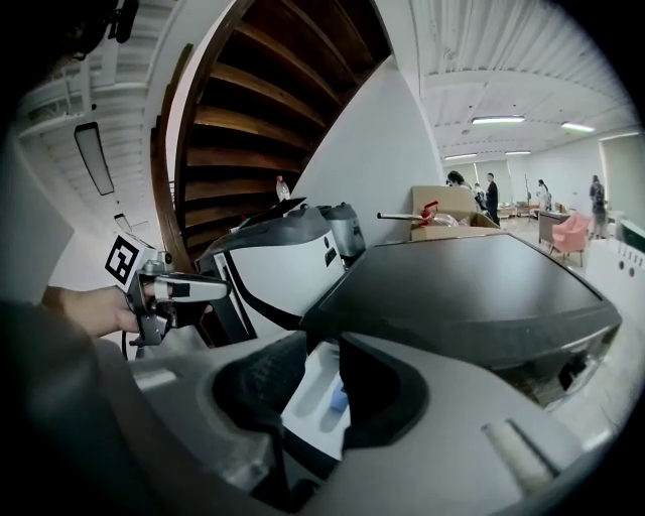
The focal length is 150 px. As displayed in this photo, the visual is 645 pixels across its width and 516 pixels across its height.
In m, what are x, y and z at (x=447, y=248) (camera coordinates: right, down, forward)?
(0.417, -0.028, 0.421)

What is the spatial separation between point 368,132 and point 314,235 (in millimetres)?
1387

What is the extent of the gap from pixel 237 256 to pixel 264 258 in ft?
0.38

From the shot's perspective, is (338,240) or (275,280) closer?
(275,280)

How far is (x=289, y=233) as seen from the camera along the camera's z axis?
502mm

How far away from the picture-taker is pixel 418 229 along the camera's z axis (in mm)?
754

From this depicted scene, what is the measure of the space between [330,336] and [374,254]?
407 mm

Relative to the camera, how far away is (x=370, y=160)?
1326 mm

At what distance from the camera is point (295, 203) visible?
646mm

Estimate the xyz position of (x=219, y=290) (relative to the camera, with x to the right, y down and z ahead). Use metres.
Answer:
(-0.146, 0.048, 0.189)

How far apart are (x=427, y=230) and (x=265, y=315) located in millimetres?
874

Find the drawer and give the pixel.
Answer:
[314, 398]

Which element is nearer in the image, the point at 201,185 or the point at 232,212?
the point at 201,185

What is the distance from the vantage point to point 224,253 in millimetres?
520

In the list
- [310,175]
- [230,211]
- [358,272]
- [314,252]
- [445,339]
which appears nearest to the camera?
[445,339]

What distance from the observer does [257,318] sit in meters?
0.56

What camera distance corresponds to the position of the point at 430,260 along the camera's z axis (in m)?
0.38

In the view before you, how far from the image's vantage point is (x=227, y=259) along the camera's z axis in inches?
20.57
